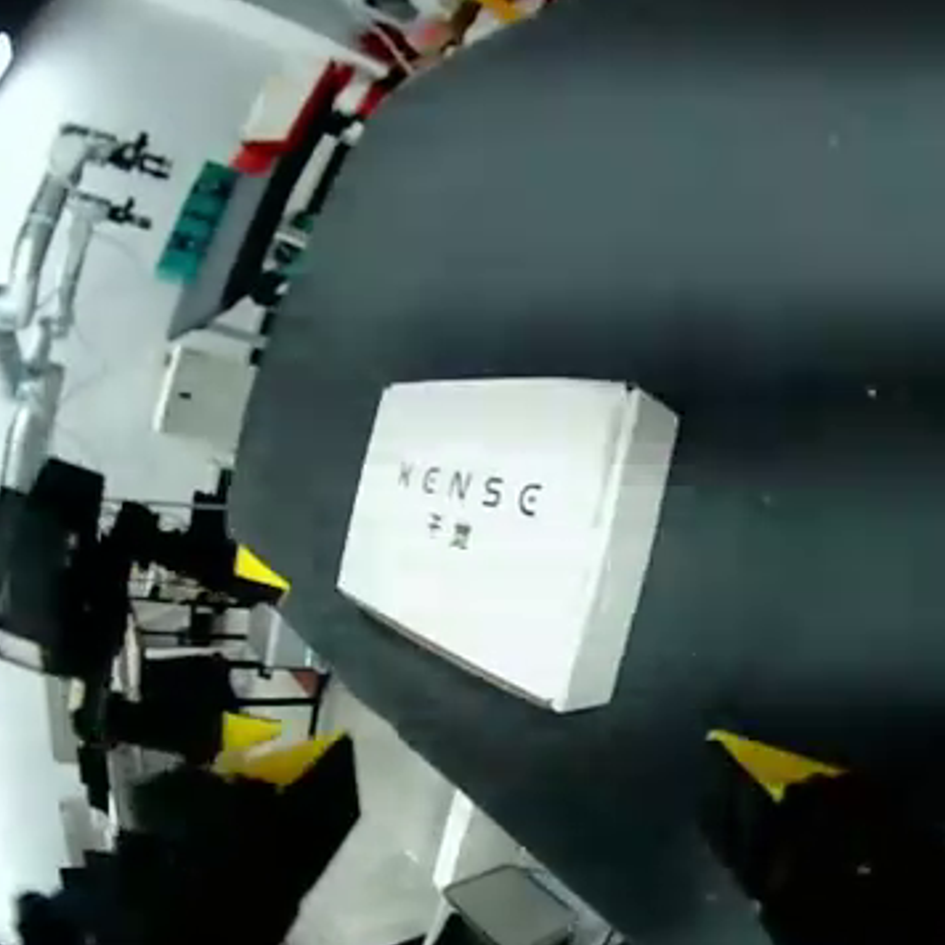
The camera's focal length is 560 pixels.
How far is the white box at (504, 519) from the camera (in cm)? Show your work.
Physical span ≈ 15.0 cm
Opposite edges: (467, 668), (539, 380)
Apparent span = √((539 − 467)² + (668 − 380)²) = 297 px
Depth = focal length × physical span / apparent span = 560 × 15.0 / 297 = 28.3 cm
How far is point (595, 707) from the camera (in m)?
0.27
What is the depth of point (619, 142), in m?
0.30
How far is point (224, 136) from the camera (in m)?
2.17
